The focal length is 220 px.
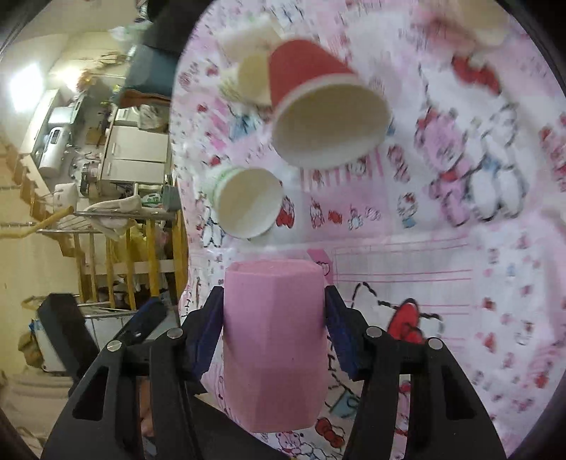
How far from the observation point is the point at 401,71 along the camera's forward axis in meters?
0.12

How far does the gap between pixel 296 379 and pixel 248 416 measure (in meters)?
0.04

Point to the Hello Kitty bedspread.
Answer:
(459, 283)

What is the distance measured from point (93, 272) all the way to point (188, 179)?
1.85 m

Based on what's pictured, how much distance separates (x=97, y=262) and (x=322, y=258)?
2.21 m

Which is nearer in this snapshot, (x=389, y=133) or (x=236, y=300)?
(x=236, y=300)

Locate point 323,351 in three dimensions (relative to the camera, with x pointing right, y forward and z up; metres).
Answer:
(0.027, 0.105, -0.064)

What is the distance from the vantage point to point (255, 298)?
9.9cm

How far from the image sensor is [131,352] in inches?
2.55

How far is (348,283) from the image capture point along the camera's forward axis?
0.558 ft

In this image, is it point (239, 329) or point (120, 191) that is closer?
point (239, 329)

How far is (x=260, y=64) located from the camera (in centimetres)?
18.5

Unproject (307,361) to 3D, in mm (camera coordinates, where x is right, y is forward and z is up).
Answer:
(17, 97, -64)

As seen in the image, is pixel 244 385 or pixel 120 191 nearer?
pixel 244 385

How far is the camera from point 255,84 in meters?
0.20

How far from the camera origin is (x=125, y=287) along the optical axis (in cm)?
186.4

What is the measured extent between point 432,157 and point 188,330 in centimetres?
17.7

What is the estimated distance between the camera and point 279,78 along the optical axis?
0.433ft

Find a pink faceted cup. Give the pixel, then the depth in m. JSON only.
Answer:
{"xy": [274, 343], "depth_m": 0.093}
